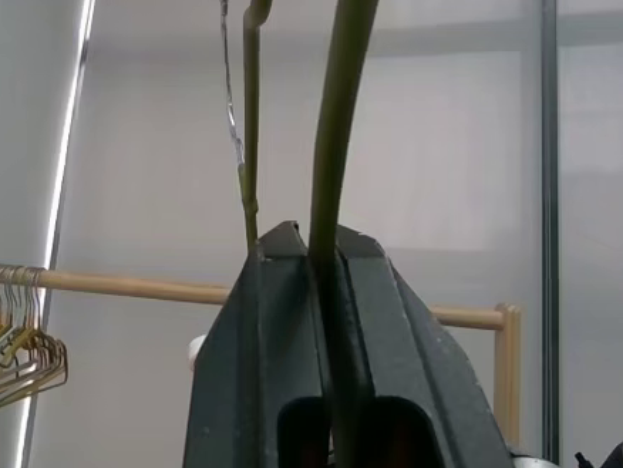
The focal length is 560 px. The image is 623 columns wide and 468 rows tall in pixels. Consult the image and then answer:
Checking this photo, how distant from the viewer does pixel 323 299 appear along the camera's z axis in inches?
3.01

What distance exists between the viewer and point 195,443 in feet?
0.200

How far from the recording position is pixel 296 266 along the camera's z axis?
77 mm

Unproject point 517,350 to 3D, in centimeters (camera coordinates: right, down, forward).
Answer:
(24.4, 13.9, 70.2)

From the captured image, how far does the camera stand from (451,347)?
71mm

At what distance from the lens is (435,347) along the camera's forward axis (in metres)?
0.070

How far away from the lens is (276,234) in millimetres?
86

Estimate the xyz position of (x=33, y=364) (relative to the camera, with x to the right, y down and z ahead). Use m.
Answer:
(-0.418, 0.198, 0.813)

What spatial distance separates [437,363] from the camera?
0.225 feet

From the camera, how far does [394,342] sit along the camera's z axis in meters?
0.068

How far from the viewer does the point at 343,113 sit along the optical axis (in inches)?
2.77

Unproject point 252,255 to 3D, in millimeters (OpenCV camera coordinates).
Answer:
(-8, 3, 80)

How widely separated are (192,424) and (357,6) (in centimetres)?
4.9
